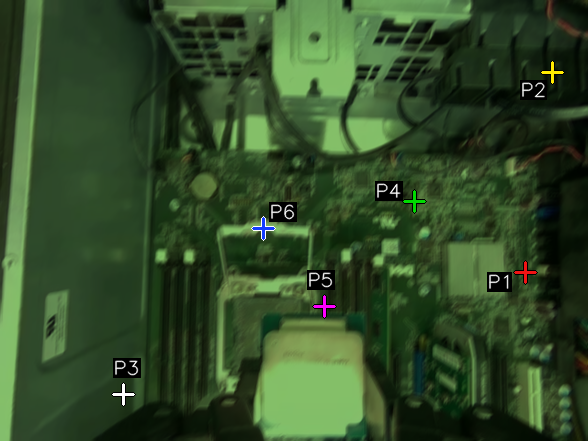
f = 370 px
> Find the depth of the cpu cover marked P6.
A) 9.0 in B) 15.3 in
A)
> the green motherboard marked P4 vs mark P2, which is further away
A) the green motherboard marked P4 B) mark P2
A)
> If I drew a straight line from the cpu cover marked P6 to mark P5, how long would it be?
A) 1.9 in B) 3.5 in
B)
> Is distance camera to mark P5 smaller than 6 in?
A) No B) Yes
A)
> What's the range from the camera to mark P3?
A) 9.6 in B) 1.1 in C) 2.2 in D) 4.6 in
A)
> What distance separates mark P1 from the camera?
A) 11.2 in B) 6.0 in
A)
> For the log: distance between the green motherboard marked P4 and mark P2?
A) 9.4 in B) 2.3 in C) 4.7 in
C)
